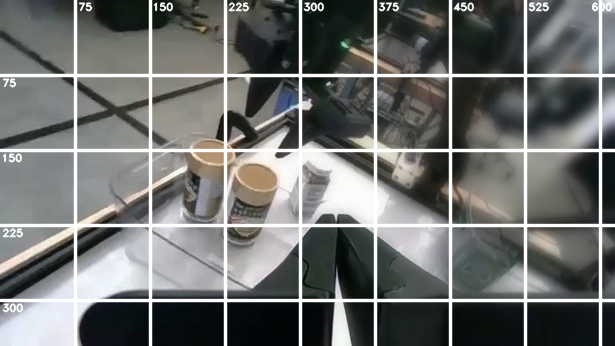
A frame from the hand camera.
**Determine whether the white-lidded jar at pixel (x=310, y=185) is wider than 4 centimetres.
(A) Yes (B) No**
A

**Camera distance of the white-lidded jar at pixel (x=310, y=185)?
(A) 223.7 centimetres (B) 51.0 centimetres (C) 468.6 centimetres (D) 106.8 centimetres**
B

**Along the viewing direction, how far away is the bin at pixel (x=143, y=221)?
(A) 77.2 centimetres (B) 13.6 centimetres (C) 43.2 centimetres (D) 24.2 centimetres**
C

